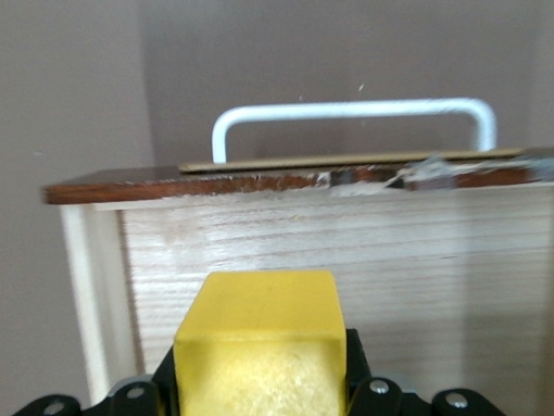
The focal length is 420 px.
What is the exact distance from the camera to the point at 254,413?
0.12m

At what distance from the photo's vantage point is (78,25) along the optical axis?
0.34 meters

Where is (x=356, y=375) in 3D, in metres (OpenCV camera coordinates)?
(0.024, 0.049, 0.124)

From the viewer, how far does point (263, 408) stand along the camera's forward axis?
125 millimetres

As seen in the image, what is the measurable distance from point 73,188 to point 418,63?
0.29 meters

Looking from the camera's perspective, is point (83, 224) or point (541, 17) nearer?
point (83, 224)

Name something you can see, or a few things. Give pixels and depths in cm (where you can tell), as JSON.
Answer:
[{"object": "white handle", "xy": [353, 109]}, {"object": "block", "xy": [257, 363], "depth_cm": 12.1}]

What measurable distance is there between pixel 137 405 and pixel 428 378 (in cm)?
26.1

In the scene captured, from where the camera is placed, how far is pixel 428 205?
0.28 m

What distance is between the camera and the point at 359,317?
0.29 metres

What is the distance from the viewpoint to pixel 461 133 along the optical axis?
376mm

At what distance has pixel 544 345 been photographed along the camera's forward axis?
0.30 metres

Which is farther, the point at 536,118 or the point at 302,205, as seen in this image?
the point at 536,118

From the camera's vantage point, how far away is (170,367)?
13.2 cm

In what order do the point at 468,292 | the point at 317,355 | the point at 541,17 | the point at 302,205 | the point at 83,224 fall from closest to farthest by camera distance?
the point at 317,355, the point at 83,224, the point at 302,205, the point at 468,292, the point at 541,17

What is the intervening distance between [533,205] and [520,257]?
38 millimetres

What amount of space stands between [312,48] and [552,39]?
0.21 m

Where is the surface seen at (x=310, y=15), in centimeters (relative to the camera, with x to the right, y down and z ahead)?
(2.8, -16.1, 34.5)
